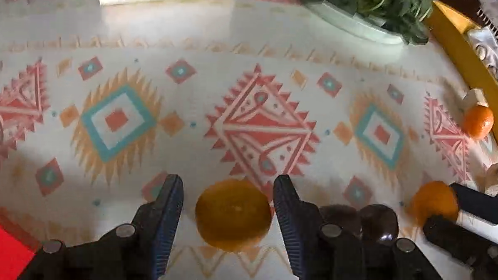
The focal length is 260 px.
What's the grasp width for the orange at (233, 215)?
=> 3.2cm
